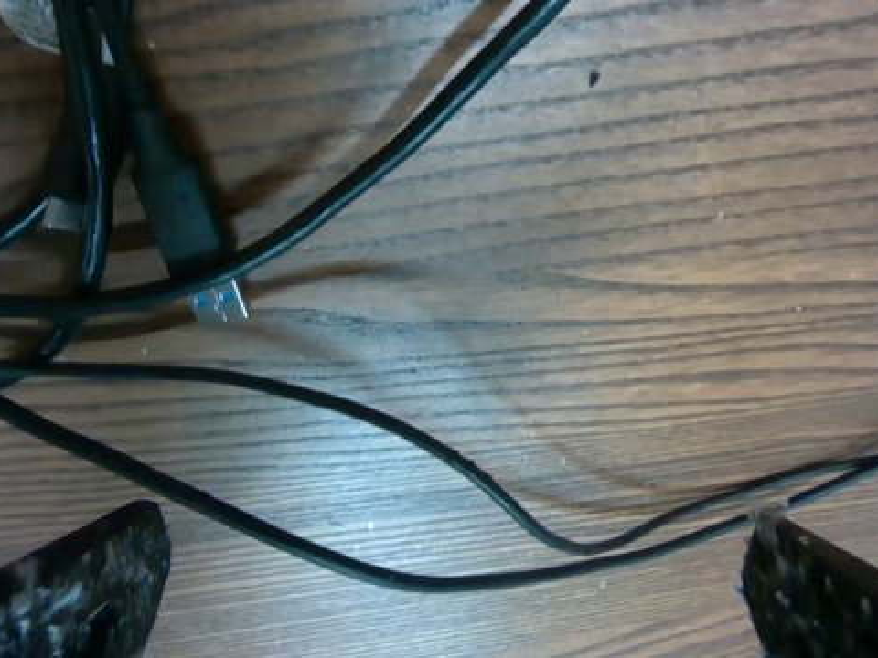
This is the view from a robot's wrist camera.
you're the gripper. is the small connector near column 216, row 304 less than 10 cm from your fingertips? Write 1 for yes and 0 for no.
1
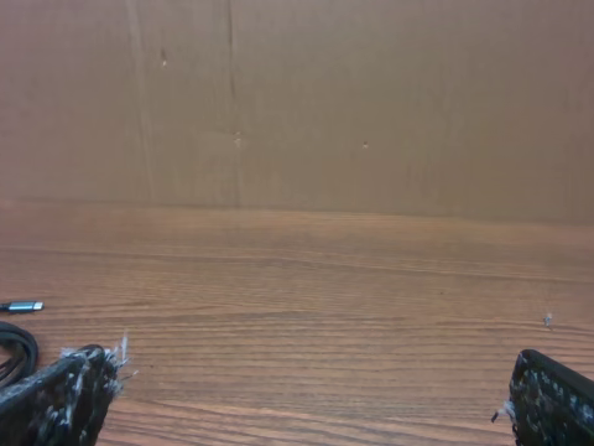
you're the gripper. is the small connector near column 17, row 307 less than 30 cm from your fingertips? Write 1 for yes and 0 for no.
0
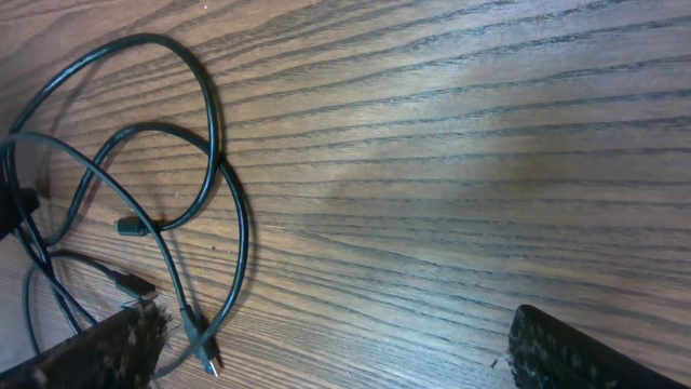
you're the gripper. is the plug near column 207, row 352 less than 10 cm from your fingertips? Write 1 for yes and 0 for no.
0
